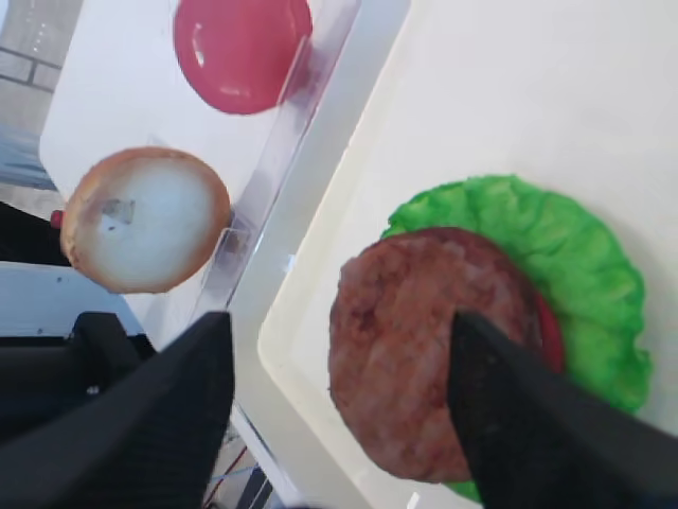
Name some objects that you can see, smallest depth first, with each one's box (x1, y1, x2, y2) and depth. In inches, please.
1. green toy lettuce: [382, 176, 653, 413]; 6.7 in
2. red toy tomato slice: [537, 293, 566, 373]; 6.7 in
3. brown toy burger patty: [328, 228, 541, 482]; 7.4 in
4. red toy tomato slice: [174, 0, 313, 115]; 10.4 in
5. toy burger bun: [60, 147, 230, 294]; 11.7 in

